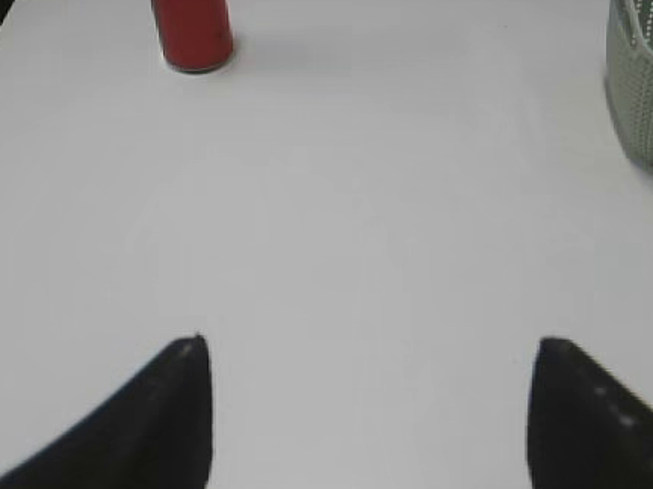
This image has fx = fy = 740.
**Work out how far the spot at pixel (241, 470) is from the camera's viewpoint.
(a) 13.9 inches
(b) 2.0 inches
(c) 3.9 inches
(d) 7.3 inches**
a

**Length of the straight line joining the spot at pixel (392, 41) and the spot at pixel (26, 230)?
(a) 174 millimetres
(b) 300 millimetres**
b

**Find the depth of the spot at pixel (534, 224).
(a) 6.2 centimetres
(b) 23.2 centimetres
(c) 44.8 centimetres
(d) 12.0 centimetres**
c

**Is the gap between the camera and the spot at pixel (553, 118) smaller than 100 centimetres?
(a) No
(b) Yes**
b

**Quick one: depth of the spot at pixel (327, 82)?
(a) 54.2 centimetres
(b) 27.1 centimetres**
a

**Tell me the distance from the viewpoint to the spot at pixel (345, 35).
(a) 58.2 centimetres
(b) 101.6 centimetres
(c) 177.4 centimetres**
a

